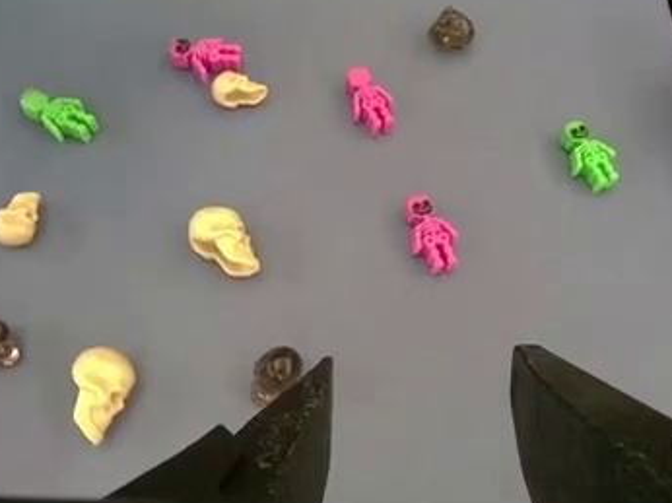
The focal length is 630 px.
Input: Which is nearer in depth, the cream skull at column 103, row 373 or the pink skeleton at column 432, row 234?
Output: cream skull
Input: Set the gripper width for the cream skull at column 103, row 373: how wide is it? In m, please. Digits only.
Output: 0.022
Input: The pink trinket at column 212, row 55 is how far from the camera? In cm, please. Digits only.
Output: 29.8
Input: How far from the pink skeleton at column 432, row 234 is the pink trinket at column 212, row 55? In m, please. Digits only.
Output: 0.136
